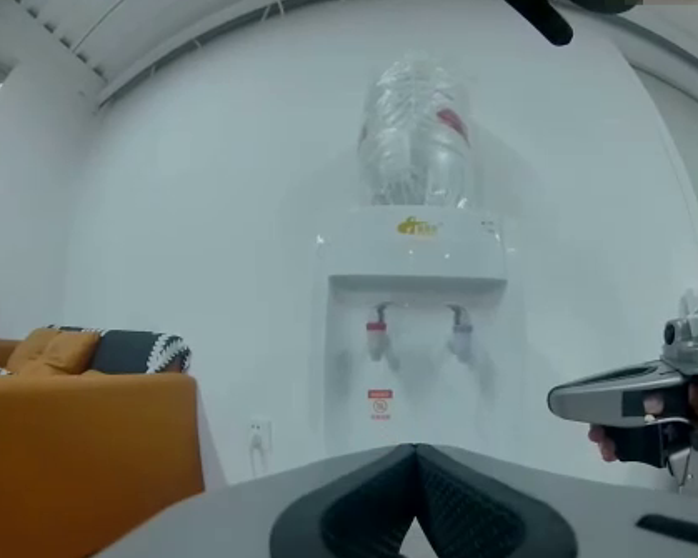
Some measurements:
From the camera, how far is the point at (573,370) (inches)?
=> Maybe 17.4 inches.
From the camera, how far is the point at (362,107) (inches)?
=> Maybe 33.8 inches.
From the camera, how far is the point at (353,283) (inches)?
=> Maybe 14.1 inches.
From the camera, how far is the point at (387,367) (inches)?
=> Maybe 13.2 inches.
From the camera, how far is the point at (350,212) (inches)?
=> Maybe 14.7 inches.
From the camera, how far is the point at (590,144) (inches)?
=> Maybe 22.9 inches.
